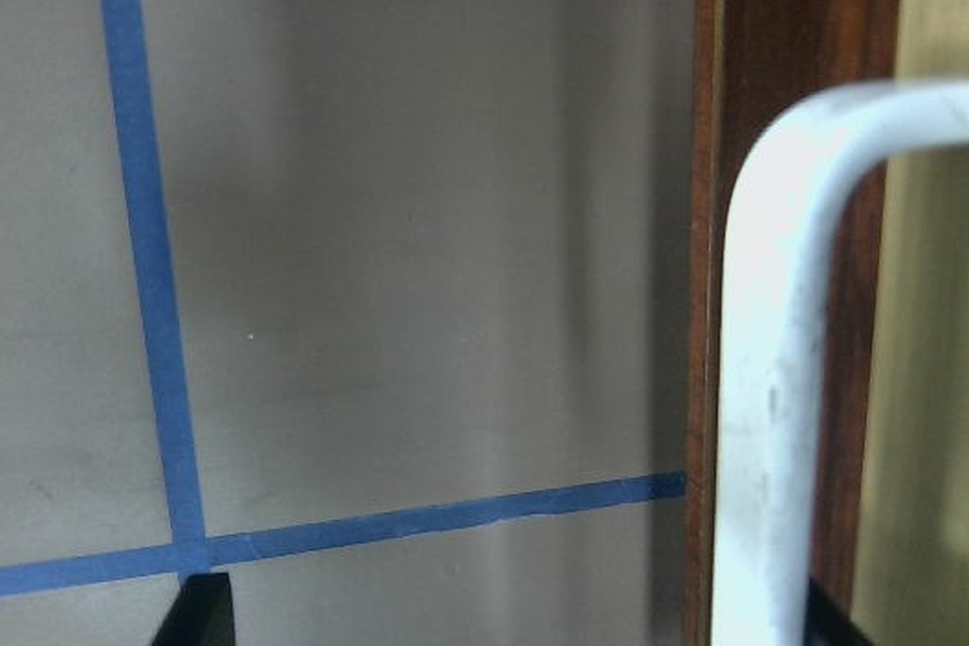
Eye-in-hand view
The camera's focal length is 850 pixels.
the white handle lateral side ... Right
tool-frame up/down offset to the white handle ... 7.6 cm up
